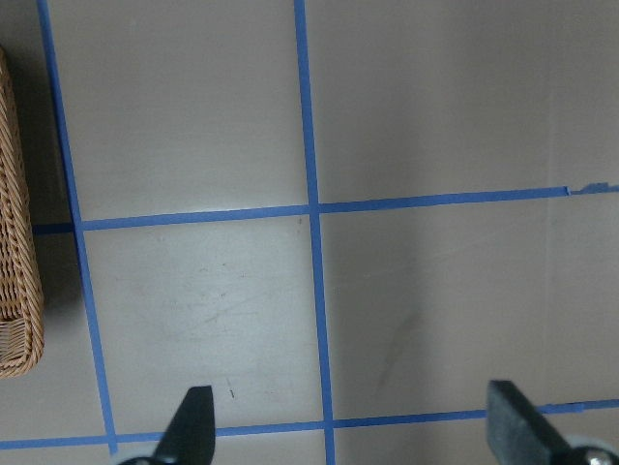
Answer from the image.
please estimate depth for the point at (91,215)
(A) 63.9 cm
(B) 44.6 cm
(B) 44.6 cm

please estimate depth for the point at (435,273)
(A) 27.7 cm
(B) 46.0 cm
(B) 46.0 cm

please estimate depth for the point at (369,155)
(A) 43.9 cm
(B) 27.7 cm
(A) 43.9 cm

